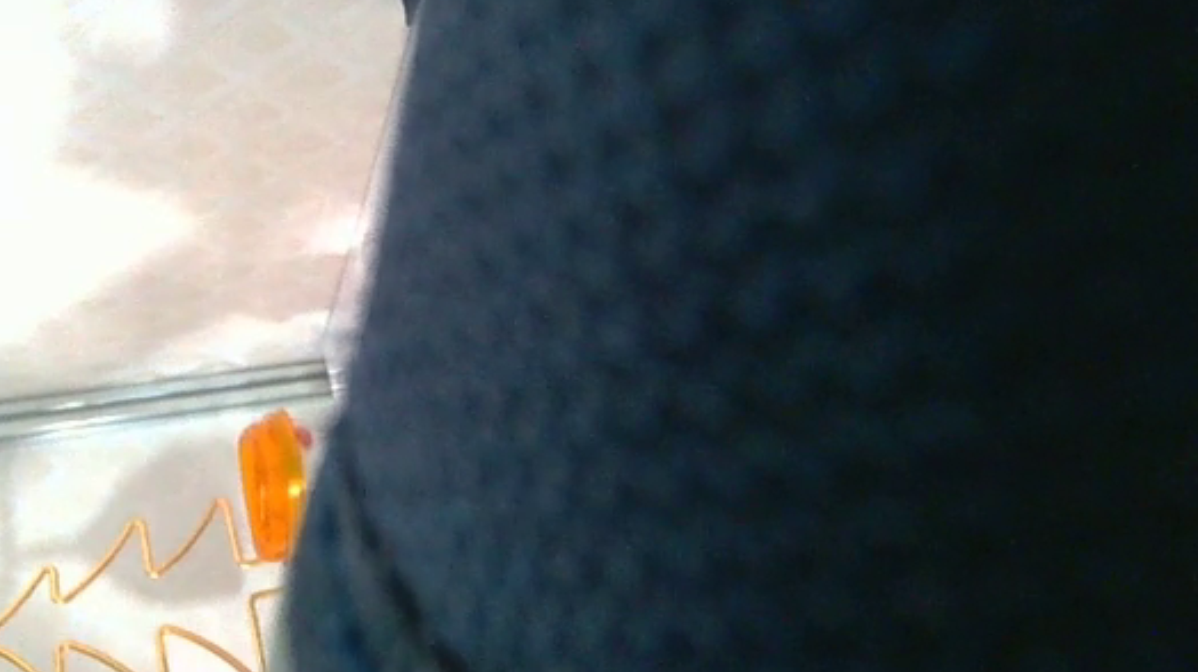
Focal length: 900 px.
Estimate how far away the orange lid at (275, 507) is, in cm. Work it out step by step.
Physical size ≈ 9.0 cm
Opposite edges: (275, 412), (275, 561)
Size in pixels = 561 - 412 = 149 px
Distance = focal length * physical size / size in pixels = 900 * 9.0 / 149 = 54.4 cm
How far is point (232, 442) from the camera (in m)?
0.882
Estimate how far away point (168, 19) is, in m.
0.465
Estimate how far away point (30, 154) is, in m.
0.524
